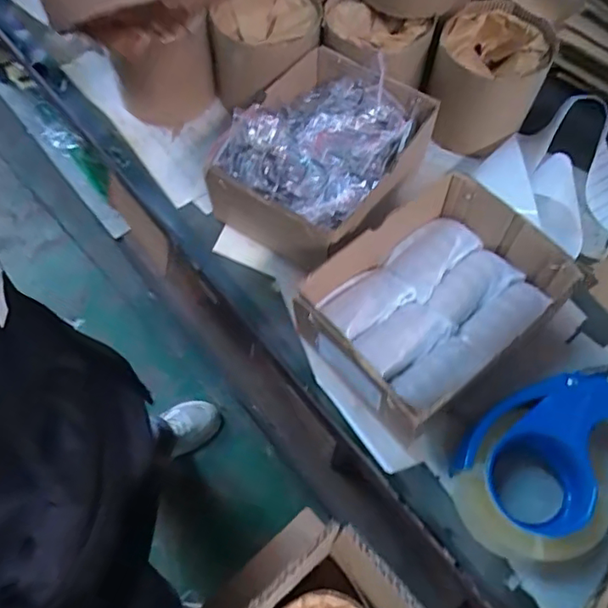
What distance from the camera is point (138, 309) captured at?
1.442m

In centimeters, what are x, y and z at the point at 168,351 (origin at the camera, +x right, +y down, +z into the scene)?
(-33.1, 11.5, 137.8)

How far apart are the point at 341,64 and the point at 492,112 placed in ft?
0.580

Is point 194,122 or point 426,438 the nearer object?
point 426,438

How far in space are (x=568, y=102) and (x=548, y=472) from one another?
0.388 meters

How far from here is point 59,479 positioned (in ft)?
1.271

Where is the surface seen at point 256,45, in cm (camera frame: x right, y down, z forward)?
(-5.2, -28.4, 62.3)

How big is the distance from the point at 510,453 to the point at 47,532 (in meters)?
0.357

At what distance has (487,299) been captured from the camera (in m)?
0.519

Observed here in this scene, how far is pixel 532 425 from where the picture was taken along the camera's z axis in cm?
46.4

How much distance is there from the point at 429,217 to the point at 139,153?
34.4 cm

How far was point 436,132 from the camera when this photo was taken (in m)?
0.724

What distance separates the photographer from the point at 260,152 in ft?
1.850

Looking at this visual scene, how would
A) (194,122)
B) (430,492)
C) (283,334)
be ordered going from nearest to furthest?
(430,492)
(283,334)
(194,122)

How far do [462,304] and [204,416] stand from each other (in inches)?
33.15

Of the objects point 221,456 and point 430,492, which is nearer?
point 430,492

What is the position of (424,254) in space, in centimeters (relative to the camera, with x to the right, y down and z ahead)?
(11.5, -4.8, 54.5)

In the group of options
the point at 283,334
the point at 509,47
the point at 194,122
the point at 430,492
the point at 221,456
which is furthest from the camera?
the point at 221,456

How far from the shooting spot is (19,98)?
123.3 cm

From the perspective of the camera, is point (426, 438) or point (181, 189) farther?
point (181, 189)

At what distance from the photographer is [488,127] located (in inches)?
26.04

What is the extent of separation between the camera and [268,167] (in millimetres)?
558

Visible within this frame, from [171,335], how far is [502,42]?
1011 mm
